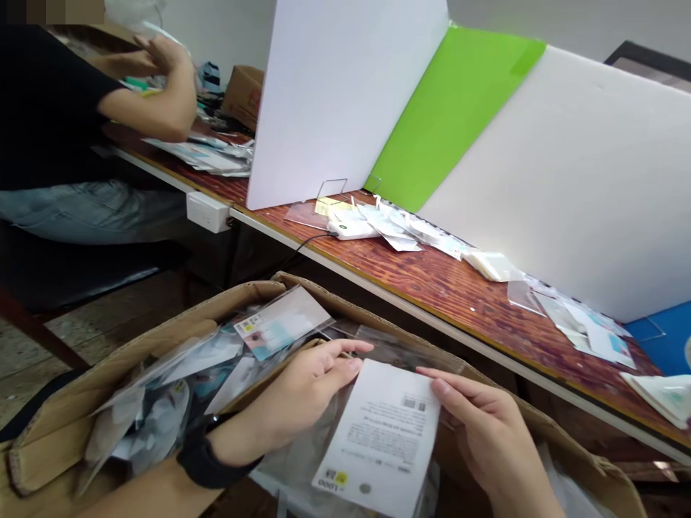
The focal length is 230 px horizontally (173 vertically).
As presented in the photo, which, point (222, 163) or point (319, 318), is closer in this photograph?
point (319, 318)

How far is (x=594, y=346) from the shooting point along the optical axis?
0.51 metres

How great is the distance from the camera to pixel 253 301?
1.392 ft

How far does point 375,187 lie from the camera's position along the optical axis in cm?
92.2

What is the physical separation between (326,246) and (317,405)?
0.36 m

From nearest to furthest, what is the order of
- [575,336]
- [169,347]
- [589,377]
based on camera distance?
[169,347], [589,377], [575,336]

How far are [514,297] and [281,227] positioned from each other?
0.65 metres

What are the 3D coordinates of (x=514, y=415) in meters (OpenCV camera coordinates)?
(0.145, 0.178, 0.184)

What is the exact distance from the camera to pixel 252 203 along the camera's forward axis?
1.547 feet

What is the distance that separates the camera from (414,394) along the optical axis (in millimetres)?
211

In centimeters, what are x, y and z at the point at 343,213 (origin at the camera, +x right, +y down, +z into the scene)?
(-0.3, -17.4, 64.6)

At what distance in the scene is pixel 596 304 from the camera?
2.324 feet

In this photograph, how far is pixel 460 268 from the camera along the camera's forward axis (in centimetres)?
62.1

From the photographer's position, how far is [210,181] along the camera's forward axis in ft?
1.78

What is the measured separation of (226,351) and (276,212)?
37.3 centimetres

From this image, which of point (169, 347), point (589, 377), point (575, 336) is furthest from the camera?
point (575, 336)

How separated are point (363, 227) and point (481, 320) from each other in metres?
0.38

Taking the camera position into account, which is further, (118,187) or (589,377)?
(118,187)

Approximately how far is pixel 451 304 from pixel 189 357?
18.55 inches

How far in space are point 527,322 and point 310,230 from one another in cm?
58.5

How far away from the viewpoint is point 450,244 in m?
0.70

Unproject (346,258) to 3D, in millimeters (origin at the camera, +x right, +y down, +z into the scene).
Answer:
(2, 0, 468)
